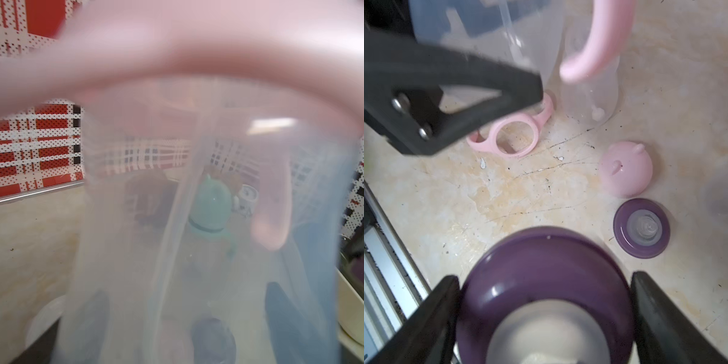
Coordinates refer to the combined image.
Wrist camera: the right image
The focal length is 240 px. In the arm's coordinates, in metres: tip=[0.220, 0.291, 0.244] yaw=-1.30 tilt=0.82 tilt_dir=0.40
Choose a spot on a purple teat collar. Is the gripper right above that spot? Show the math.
Purple teat collar: pixel (531, 263)
Spot straight below the gripper: (543, 295)
Offset right in the picture ≈ -0.001 m
Offset up in the picture ≈ 0.012 m
Picture right, in the arm's axes = (cos(yaw), sin(yaw)) = (cos(-1.30), sin(-1.30)) = (0.267, -0.964)
Picture up, in the arm's axes = (-sin(yaw), cos(yaw)) = (0.964, 0.267)
Move = offset right × picture right + offset up × picture up = -0.001 × (0.267, -0.964) + 0.012 × (0.964, 0.267) = (0.011, 0.004) m
New position = tip + move = (0.220, 0.291) + (0.011, 0.004) = (0.231, 0.295) m
Length of the move = √(0.011² + 0.004²) = 0.012 m
Lined up (within 0.02 m)? 0.012 < 0.02, so yes
